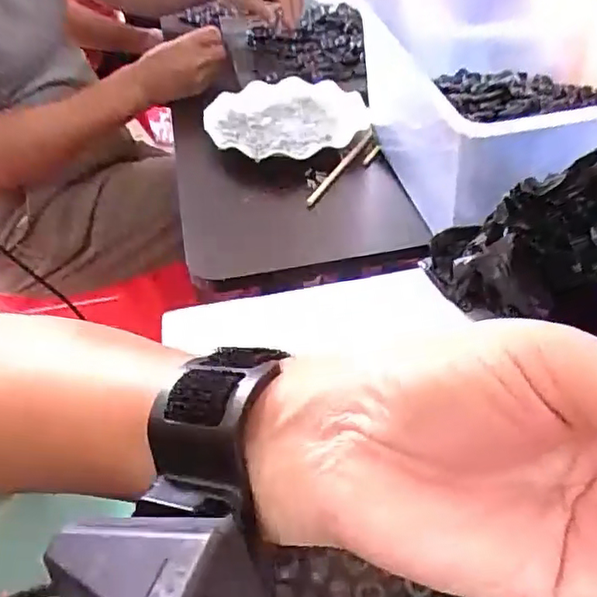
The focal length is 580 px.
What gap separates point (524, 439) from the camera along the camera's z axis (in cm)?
13.6

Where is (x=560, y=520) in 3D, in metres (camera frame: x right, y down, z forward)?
(0.067, 0.056, 0.145)

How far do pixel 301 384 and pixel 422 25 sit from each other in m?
0.571

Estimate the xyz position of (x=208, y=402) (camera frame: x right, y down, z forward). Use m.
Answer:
(-0.027, 0.031, 0.176)

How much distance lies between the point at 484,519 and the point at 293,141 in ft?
1.767

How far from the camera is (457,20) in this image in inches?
24.68

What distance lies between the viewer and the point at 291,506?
160 mm

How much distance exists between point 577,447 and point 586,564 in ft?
0.099

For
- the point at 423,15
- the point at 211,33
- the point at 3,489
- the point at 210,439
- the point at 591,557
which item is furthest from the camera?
the point at 211,33

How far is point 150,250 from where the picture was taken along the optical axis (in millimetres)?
816

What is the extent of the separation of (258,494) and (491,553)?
2.54 inches

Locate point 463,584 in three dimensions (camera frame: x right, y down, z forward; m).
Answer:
(0.041, 0.072, 0.144)

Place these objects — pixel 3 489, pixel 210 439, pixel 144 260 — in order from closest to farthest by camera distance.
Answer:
pixel 210 439 → pixel 3 489 → pixel 144 260

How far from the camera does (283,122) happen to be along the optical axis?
0.675 metres

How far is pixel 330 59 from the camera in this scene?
76.7 cm

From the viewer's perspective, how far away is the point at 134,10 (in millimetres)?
991

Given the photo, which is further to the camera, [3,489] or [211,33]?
[211,33]

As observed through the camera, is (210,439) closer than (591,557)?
No

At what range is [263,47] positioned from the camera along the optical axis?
2.840 feet

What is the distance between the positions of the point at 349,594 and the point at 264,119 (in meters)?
0.542

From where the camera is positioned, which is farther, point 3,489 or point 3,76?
point 3,76

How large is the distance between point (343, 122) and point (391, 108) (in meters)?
0.063

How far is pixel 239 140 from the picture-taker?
619mm
